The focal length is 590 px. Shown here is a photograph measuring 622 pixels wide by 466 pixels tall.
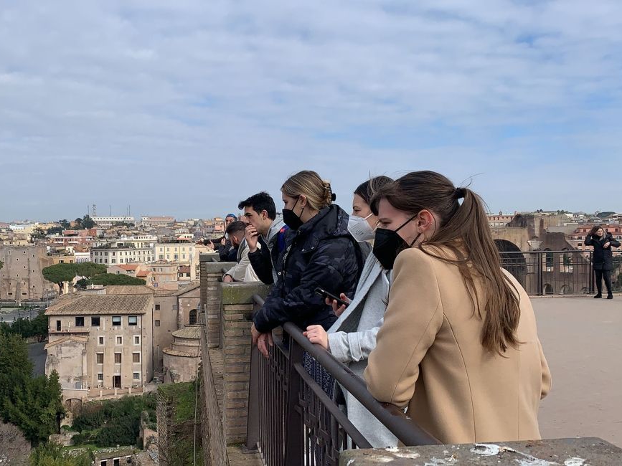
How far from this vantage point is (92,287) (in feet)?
220

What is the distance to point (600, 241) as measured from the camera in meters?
11.9

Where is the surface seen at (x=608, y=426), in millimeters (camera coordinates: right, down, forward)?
(2233, 1454, 4554)

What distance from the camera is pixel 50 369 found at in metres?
50.2

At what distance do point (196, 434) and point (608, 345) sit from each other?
7.00 meters

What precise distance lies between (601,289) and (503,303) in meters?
12.3

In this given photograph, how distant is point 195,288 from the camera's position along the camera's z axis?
5816 cm

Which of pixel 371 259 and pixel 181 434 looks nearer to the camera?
pixel 371 259

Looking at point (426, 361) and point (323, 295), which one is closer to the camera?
point (426, 361)

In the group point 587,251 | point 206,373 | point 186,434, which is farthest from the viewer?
point 587,251

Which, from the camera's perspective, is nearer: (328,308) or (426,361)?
(426,361)

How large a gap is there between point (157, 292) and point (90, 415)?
1661cm

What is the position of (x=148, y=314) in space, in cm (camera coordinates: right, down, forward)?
(-1516, 758, 5425)

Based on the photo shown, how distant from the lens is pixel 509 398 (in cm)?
185

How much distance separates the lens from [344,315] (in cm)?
254

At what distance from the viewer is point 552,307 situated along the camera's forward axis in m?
11.0

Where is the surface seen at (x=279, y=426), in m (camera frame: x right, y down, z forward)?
(-0.17, 1.06, 3.22)

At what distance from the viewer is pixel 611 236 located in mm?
12558

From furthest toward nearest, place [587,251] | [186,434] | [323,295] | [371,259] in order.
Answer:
1. [587,251]
2. [186,434]
3. [323,295]
4. [371,259]

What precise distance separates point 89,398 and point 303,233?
5233cm

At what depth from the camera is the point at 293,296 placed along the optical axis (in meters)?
3.14

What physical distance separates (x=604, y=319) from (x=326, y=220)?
300 inches

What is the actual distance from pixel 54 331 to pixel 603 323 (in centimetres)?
5032
